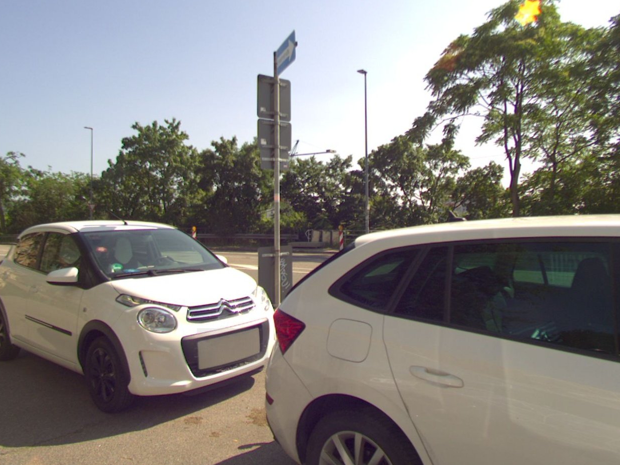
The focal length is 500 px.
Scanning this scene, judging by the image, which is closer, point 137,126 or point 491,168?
point 491,168

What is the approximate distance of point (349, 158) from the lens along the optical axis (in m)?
33.5

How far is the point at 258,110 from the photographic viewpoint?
5.63 meters

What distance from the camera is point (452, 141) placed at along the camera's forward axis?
26.8 meters

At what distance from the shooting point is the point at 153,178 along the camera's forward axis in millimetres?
44856

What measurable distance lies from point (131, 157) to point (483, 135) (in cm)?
2914

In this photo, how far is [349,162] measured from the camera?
33.7 m

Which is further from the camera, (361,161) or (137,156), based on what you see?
(137,156)

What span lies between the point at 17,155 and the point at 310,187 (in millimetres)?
41272

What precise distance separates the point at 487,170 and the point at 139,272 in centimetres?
3306

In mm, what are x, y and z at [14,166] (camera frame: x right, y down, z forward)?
(-35103, -7654, 57508)

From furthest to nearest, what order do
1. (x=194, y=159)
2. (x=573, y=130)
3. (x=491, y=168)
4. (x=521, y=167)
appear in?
(x=194, y=159), (x=491, y=168), (x=573, y=130), (x=521, y=167)

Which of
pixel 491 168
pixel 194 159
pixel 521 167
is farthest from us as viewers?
pixel 194 159

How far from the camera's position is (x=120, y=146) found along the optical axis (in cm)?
4258

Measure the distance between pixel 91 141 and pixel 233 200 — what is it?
17.4m

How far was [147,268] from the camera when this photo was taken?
18.9 feet

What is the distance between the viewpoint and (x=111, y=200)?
4464 cm

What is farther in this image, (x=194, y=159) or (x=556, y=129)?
(x=194, y=159)

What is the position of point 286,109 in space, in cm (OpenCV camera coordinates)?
(-29, -146, 602)

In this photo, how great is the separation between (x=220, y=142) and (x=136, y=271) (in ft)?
98.6

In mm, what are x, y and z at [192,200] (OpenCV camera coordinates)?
(-9068, -2397, 37895)

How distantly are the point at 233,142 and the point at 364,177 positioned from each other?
32.2ft

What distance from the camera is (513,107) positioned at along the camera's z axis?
2763 centimetres
